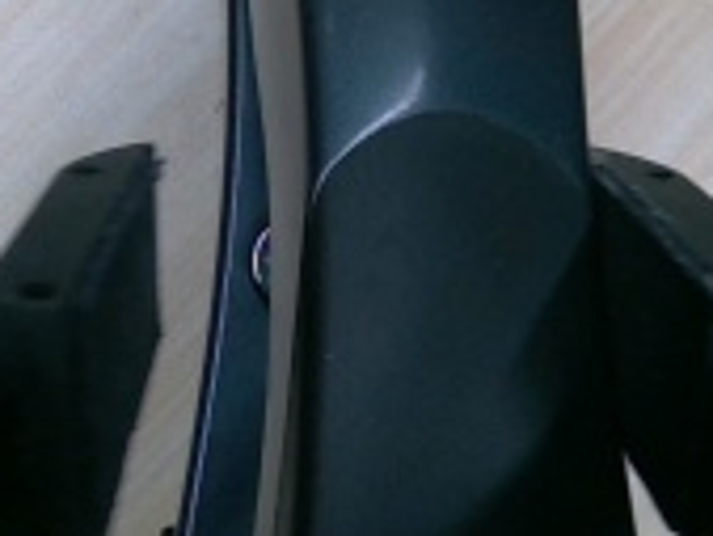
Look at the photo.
Operator: From where this photo was taken, how far away is the stapler near x=424, y=238?
Robot: ~9.0cm
Operator: Could you estimate how far the spot at x=90, y=500 is from the camera?
Robot: ~8.0cm
Operator: i need the depth for the spot at x=609, y=457
Robot: ~9.0cm
Operator: Estimate the distance between the camera and the spot at x=563, y=504.
Robot: ~8.8cm
